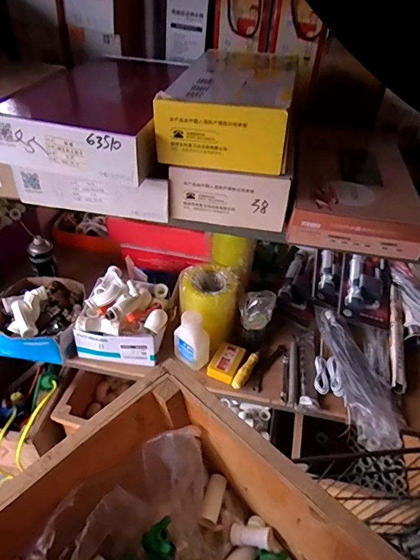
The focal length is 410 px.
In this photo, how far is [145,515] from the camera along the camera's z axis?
45.1 cm

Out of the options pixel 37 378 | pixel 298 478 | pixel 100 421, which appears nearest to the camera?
pixel 298 478

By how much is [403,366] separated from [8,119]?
985 mm

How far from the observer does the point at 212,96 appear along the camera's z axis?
550mm

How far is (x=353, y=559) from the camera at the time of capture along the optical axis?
1.100 feet

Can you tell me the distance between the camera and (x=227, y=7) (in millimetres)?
866

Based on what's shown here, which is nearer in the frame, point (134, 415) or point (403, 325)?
point (134, 415)

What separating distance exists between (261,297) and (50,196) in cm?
53.6

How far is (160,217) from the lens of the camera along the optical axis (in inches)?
24.47

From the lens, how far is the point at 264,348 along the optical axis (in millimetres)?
1056

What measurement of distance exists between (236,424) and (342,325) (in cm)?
77.9

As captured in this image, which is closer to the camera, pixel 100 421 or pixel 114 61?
pixel 100 421

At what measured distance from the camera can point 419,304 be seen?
1153 millimetres

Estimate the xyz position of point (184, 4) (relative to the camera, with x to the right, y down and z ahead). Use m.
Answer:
(-0.053, -0.585, 0.867)

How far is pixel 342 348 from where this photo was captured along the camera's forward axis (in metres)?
1.05

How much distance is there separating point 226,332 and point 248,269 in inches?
6.91

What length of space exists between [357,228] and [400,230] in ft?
0.19

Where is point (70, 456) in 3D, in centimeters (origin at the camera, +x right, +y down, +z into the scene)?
(-13.8, 17.4, 40.3)

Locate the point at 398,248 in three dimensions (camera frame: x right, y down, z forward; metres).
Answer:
(0.263, -0.044, 0.570)

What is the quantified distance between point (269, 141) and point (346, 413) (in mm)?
674

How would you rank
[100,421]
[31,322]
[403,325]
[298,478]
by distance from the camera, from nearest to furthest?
[298,478], [100,421], [31,322], [403,325]

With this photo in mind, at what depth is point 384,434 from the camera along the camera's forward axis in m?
0.88

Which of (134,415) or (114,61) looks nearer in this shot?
(134,415)
